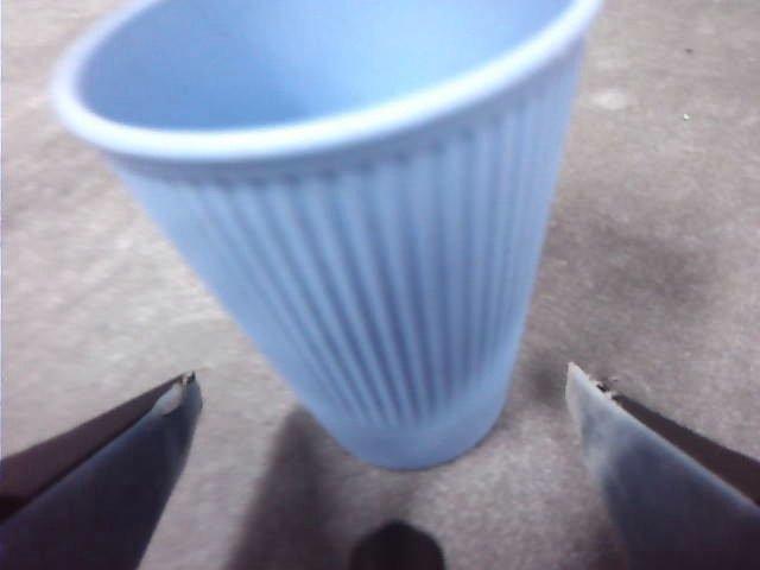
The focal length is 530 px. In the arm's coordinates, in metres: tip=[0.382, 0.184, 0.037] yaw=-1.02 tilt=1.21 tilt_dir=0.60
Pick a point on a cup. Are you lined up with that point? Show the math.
Cup: pixel (346, 227)
Where the gripper would land if lowered vertically: (398, 437)
Gap right in the image ≈ 0.002 m
Gap up in the image ≈ -0.027 m, ignoring height (the point only appears above the landing spot because of the viewpoint)
Image right, in the arm's axes = (cos(yaw), sin(yaw)) = (cos(-1.02), sin(-1.02)) = (0.523, -0.852)
Image up, in the arm's axes = (-sin(yaw), cos(yaw)) = (0.852, 0.523)
Move = gap right · image right + gap up · image up = 0.002 · (0.523, -0.852) + (-0.027) · (0.852, 0.523) = (-0.022, -0.016) m
New position = tip + move = (0.382, 0.184) + (-0.022, -0.016) = (0.360, 0.168) m
Distance to move = √((-0.022)² + (-0.016)²) = 0.027 m
Lined up (within 0.02 m)? 0.027 ≥ 0.02, so no
